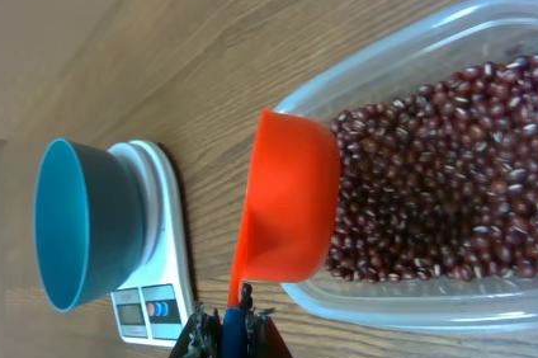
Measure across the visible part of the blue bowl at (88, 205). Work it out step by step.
Actual size ≈ 13.7 cm
Edge pixels: (89, 147), (89, 300)
Apparent size = 300 − 147 = 153 px
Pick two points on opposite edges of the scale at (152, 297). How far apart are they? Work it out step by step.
Actual size ≈ 21.2 cm
Edge pixels: (148, 142), (152, 344)
Apparent size = √((152 − 148)² + (344 − 142)²) = 202 px
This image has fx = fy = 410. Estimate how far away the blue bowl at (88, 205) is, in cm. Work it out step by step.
Depth = focal length × actual size ÷ apparent size = 410 × 13.7 ÷ 153 = 36.7 cm
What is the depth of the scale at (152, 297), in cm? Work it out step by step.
Depth = focal length × actual size ÷ apparent size = 410 × 21.2 ÷ 202 = 43.0 cm
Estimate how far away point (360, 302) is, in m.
0.185
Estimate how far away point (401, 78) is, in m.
0.190
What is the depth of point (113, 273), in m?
0.369
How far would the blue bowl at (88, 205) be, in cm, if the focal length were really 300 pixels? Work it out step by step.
Depth = focal length × actual size ÷ apparent size = 300 × 13.7 ÷ 153 = 26.9 cm
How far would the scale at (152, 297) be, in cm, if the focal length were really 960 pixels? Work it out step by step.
Depth = focal length × actual size ÷ apparent size = 960 × 21.2 ÷ 202 = 100.8 cm
